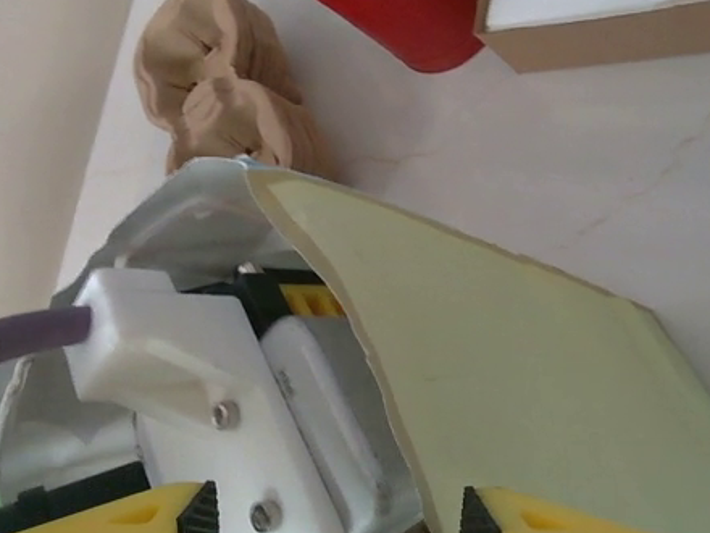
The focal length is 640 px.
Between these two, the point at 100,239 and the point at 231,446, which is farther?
the point at 100,239

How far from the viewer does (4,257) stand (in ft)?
2.502

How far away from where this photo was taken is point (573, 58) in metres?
0.369

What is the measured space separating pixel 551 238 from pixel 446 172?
0.088m

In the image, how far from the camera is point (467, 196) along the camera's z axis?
0.411m

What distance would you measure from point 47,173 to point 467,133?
586 millimetres

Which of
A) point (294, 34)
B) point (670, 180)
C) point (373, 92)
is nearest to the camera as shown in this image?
point (670, 180)

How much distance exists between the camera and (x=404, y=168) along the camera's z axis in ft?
1.460

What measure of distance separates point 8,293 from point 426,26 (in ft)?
2.100

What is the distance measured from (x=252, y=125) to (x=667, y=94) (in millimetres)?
261

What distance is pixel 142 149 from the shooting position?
0.662m

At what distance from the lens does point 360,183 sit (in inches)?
18.44

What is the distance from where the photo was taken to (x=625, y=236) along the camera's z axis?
0.346 m

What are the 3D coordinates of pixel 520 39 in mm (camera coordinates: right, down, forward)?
(92, -126, 359)

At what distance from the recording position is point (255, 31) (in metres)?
0.459

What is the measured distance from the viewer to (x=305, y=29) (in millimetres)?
534

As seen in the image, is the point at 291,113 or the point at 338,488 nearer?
the point at 338,488

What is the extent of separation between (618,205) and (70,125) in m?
0.687

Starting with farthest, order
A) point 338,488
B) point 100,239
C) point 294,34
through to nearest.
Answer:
1. point 100,239
2. point 294,34
3. point 338,488

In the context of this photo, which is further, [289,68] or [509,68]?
[289,68]

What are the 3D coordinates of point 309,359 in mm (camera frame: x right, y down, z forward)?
(-8, 16, 108)

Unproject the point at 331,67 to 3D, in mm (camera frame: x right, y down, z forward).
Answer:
(-19, -158, 507)

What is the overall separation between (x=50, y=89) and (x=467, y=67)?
567 mm
